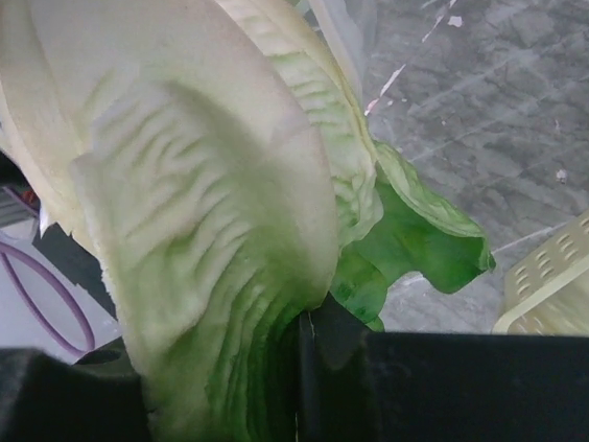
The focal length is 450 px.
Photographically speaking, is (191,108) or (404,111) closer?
(191,108)

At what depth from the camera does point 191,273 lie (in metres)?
0.075

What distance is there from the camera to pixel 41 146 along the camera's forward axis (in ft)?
0.266

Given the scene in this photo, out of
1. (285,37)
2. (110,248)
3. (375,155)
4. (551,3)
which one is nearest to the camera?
(110,248)

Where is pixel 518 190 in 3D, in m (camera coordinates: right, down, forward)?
(0.140, -0.019, 0.285)

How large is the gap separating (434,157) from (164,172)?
0.831 ft

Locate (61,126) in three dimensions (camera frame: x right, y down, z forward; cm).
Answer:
(-4.2, -1.7, 7.9)

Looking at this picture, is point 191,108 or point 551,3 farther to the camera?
point 551,3

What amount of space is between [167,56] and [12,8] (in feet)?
0.095

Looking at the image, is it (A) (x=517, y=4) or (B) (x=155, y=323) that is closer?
(B) (x=155, y=323)

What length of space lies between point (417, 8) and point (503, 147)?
10.1 centimetres

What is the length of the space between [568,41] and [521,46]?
0.078ft

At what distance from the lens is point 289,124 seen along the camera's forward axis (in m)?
0.081

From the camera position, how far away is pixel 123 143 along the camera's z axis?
2.78 inches

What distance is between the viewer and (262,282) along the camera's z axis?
0.088 meters

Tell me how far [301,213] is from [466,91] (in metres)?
0.235

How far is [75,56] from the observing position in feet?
0.252

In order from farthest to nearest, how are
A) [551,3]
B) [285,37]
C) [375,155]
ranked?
[551,3]
[375,155]
[285,37]

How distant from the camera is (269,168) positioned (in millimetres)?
82

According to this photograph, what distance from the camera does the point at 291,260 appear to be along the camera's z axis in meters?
0.090

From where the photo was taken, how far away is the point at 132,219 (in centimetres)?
6.9

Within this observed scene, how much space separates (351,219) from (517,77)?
21.0 cm

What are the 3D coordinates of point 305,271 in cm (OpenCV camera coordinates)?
(0.2, 1.0, 9.3)
